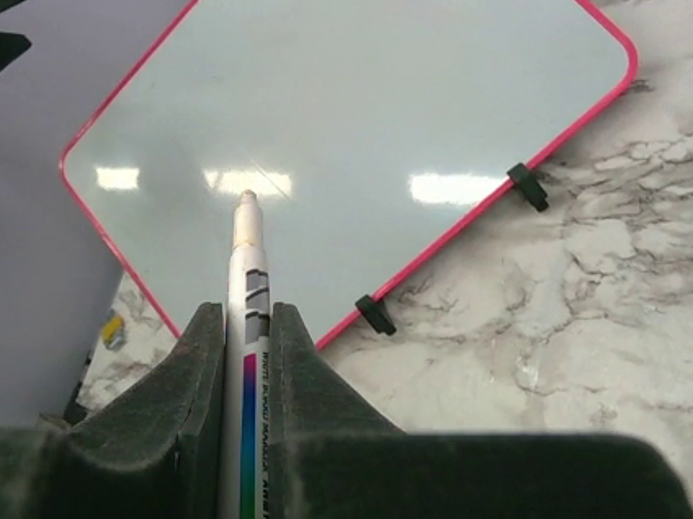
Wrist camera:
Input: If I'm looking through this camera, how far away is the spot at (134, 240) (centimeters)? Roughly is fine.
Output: 57 centimeters.
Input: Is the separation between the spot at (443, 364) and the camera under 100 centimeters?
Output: Yes.
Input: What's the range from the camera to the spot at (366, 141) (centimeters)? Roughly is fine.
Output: 50 centimeters.
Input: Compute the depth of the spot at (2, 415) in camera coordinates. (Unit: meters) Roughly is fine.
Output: 0.72 meters.
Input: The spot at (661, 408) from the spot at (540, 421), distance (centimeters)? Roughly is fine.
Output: 7 centimeters.
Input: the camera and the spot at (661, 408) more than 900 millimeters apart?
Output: No.
